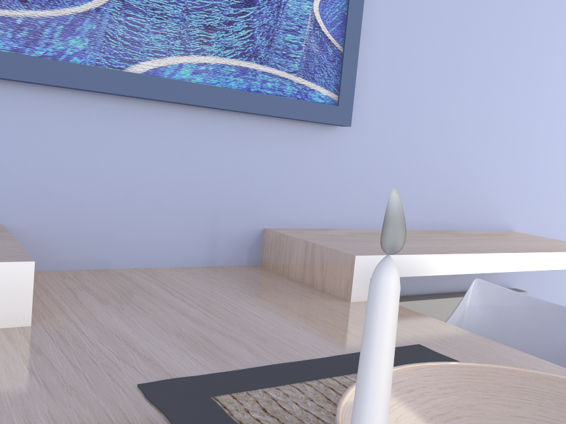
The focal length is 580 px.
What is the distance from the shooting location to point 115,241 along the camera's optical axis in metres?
1.62

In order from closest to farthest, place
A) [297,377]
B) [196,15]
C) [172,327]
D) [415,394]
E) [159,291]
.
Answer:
[415,394] → [297,377] → [172,327] → [159,291] → [196,15]

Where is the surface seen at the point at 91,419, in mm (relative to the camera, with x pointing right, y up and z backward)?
(-245, -266, -750)

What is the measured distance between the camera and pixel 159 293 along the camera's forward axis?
55.5 inches

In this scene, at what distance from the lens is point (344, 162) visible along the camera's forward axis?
6.61 feet

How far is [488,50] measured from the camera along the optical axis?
233 cm

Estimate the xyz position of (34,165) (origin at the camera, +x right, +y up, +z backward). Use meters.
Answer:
(-0.63, 0.12, -1.48)

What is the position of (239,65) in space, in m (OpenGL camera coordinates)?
(-0.13, 0.42, -1.67)

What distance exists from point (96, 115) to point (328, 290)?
0.78 meters

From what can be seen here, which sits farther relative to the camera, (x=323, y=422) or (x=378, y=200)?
(x=378, y=200)

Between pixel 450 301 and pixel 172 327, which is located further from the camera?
pixel 450 301

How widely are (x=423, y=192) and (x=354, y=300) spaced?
871 millimetres

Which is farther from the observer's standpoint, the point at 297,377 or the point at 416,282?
the point at 416,282

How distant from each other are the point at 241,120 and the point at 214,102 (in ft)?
0.50

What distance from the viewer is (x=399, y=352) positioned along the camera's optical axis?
1121mm

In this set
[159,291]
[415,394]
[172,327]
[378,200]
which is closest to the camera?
[415,394]

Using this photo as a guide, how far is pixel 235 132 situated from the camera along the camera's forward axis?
1.77m

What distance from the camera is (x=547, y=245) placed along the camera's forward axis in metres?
2.15

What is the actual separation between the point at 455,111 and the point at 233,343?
1.55 m

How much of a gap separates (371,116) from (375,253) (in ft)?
2.19

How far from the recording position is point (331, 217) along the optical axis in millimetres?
2014

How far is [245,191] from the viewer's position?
71.6 inches

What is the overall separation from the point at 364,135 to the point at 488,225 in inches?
31.5
